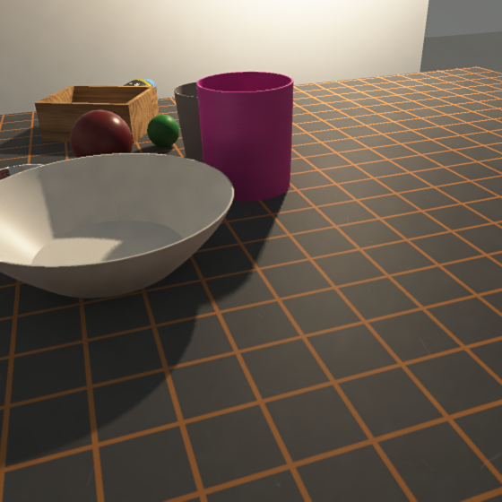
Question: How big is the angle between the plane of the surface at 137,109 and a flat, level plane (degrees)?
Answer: 90°.

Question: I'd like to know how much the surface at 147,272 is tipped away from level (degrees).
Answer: 50°.

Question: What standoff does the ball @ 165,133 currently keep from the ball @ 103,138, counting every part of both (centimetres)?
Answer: 4.3 centimeters.

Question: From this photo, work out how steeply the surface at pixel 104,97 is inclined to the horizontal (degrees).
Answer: 90°.

